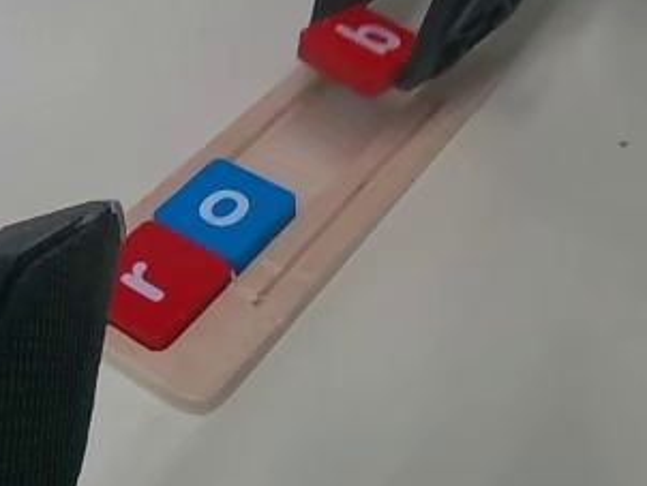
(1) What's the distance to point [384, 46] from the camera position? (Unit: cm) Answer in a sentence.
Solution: It's 27.5 centimetres away.
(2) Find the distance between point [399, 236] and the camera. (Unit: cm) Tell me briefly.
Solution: 26.4 centimetres from the camera.
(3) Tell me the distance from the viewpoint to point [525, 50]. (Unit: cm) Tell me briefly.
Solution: Roughly 32.6 centimetres.
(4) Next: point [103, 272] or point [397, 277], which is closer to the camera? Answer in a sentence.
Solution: That would be point [103, 272].
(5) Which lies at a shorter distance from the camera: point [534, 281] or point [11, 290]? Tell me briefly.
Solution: Should be point [11, 290].
